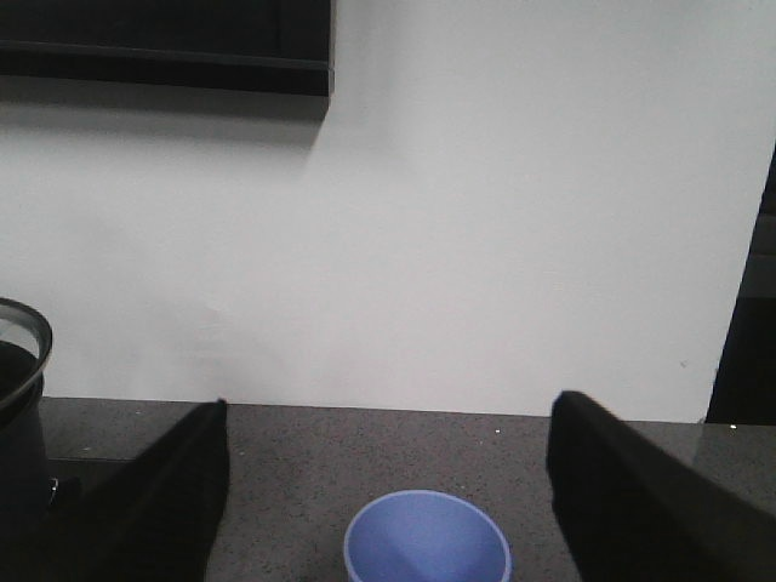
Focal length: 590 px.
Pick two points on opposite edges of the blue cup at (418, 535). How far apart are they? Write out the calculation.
Actual size ≈ 8.1 cm
Edges: (344, 535), (505, 535)
Apparent size = 505 - 344 = 161 px
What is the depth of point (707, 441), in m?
0.573
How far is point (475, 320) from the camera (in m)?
0.561
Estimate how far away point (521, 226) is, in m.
0.530
